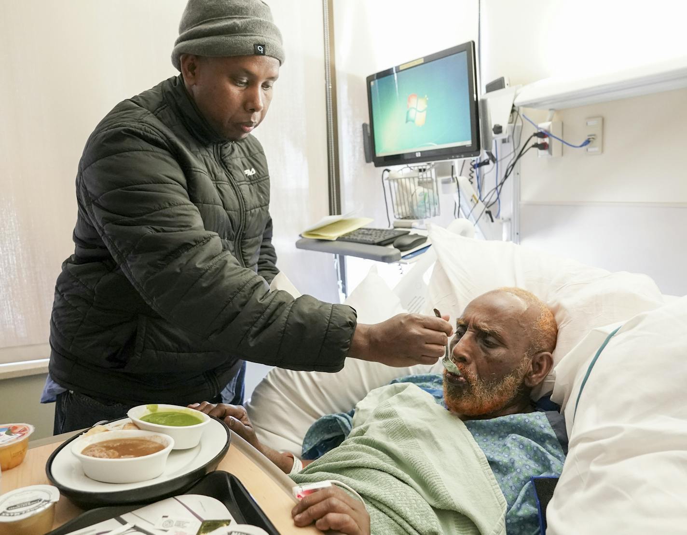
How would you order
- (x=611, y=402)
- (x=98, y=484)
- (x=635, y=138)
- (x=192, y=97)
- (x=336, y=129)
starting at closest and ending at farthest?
(x=98, y=484) < (x=611, y=402) < (x=192, y=97) < (x=635, y=138) < (x=336, y=129)

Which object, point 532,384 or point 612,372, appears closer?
point 612,372

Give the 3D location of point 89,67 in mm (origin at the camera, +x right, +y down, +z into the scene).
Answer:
(-999, -785, 2172)

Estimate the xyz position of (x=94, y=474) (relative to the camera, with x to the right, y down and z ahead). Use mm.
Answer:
(-367, 305, 815)

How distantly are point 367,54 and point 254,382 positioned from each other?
1.81 meters

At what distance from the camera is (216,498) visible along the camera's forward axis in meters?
0.83

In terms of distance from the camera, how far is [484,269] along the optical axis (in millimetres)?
1774

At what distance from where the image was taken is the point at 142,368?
1.32 metres

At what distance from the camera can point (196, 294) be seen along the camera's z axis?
1047mm

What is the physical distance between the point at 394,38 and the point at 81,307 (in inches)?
89.2

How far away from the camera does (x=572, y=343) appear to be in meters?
1.42

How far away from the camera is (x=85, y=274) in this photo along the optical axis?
1.29 meters

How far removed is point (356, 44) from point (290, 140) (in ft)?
2.11

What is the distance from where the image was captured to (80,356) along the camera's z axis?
1334 mm

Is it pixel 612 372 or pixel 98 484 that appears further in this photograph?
pixel 612 372

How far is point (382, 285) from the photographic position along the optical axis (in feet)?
6.23

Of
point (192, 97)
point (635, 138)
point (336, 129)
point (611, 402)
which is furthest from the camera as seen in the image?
point (336, 129)

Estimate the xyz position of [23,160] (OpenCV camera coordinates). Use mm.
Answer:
(-1205, -403, 2086)

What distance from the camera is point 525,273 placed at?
1.72 m

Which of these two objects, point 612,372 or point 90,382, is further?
point 90,382

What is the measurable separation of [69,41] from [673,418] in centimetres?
229

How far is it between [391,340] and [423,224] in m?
1.60

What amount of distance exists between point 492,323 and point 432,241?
548 mm
